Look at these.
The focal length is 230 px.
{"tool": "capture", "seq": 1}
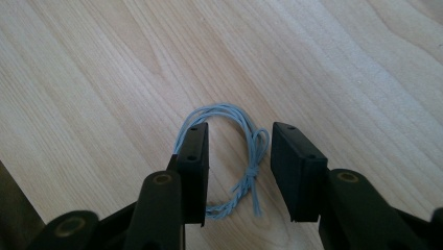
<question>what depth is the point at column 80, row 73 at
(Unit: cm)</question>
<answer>13.7</answer>
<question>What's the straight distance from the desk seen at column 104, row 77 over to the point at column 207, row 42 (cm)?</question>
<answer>6.5</answer>
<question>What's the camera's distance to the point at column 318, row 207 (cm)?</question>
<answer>7.2</answer>
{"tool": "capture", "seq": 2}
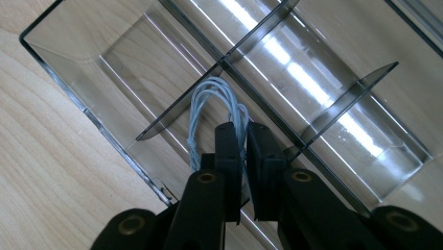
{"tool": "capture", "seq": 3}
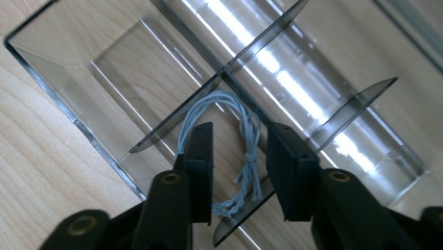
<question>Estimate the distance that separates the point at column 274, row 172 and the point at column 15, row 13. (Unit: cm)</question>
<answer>17.2</answer>
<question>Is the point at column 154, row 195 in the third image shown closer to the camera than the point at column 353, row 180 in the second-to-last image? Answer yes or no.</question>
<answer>Yes</answer>
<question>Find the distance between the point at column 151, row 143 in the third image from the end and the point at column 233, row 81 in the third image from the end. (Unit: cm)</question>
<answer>5.9</answer>
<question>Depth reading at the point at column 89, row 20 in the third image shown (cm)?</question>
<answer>13.4</answer>
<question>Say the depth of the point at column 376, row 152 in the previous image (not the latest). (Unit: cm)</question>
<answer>13.1</answer>
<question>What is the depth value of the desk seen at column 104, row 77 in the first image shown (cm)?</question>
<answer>13.5</answer>
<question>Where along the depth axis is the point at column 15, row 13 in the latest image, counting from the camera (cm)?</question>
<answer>13.4</answer>
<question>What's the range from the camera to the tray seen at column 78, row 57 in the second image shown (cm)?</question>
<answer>14.1</answer>
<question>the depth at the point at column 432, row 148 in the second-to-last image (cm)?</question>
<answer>12.9</answer>
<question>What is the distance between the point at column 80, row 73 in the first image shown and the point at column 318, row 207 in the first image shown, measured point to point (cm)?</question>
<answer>14.5</answer>
